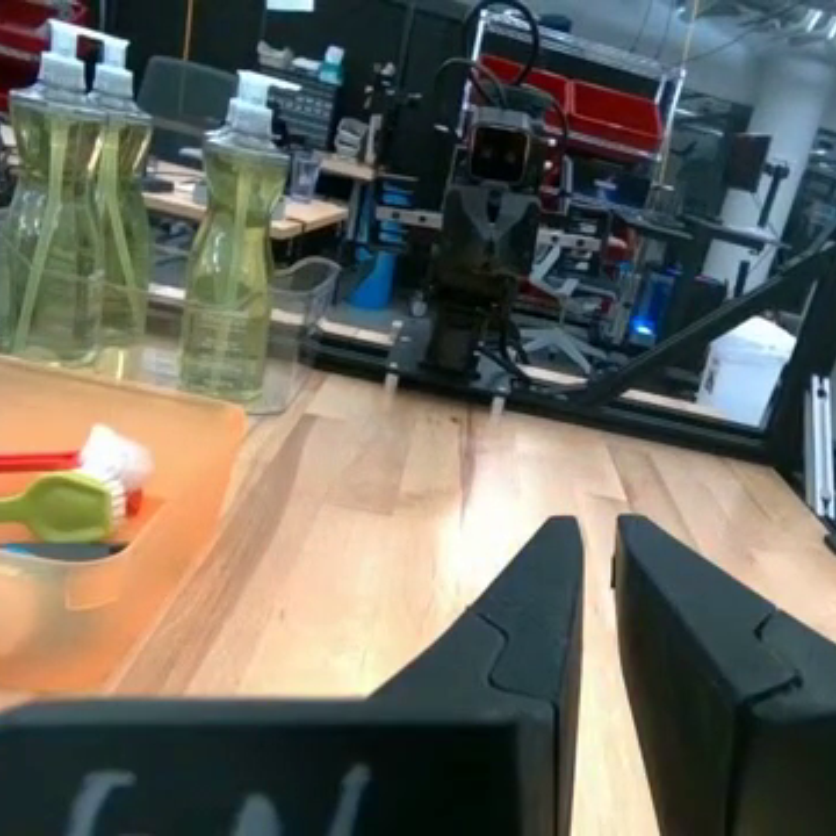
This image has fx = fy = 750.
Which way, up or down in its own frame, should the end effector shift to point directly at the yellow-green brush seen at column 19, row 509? Down
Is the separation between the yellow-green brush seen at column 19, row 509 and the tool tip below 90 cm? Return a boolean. True
